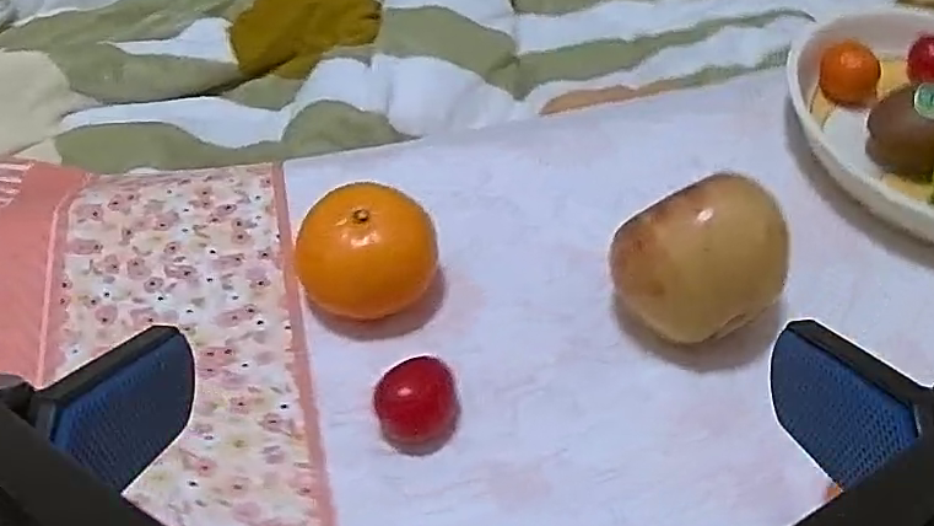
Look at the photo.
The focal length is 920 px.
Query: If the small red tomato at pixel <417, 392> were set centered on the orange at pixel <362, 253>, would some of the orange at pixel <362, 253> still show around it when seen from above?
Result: yes
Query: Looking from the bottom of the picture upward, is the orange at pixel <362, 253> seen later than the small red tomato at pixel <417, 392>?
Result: yes
